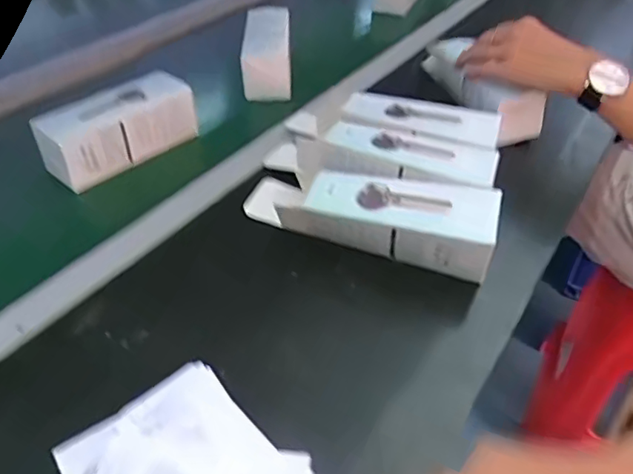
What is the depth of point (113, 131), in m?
0.576
